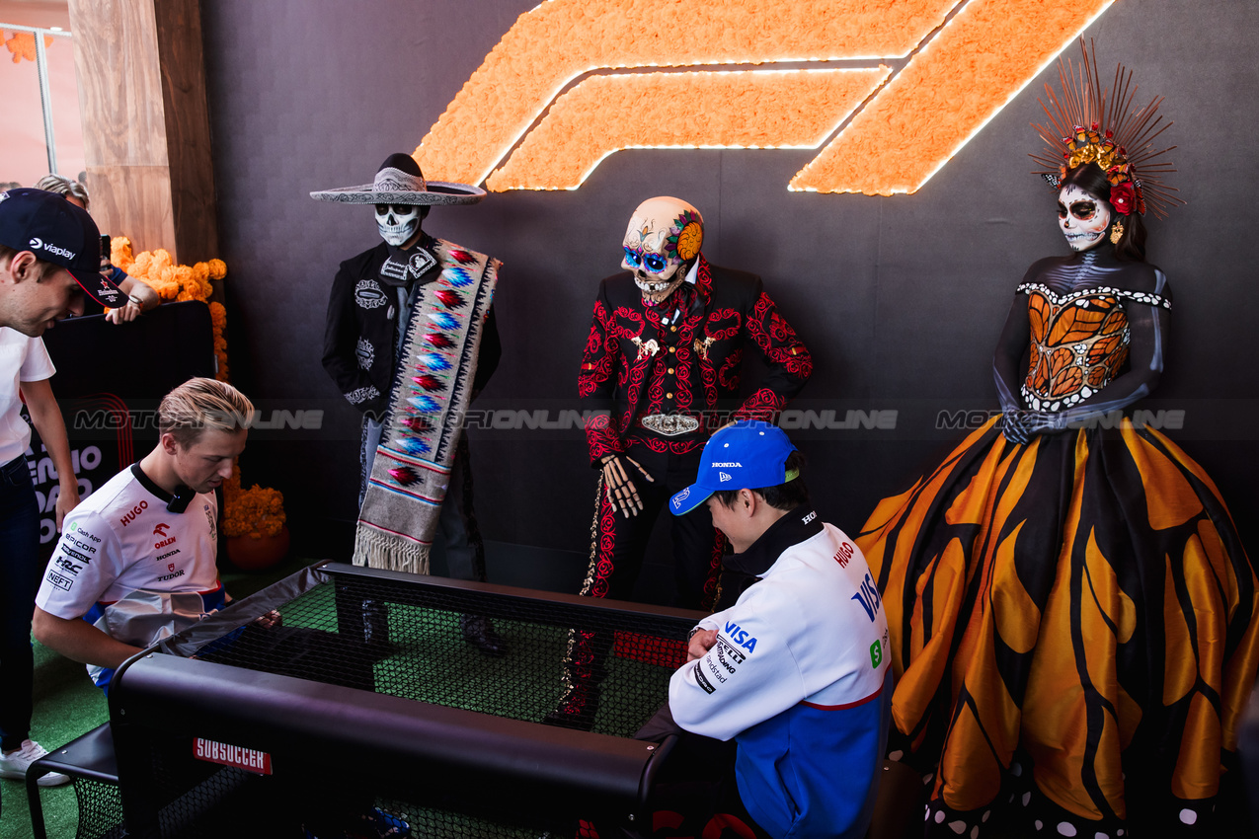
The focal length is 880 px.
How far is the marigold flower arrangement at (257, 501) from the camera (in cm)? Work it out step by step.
Opposite edges: (238, 464), (238, 536)
Real span ≈ 30.4 cm
Span in pixels = 536 − 464 = 72 px
Depth = focal length × real span / span in pixels = 880 × 30.4 / 72 = 371.6 cm
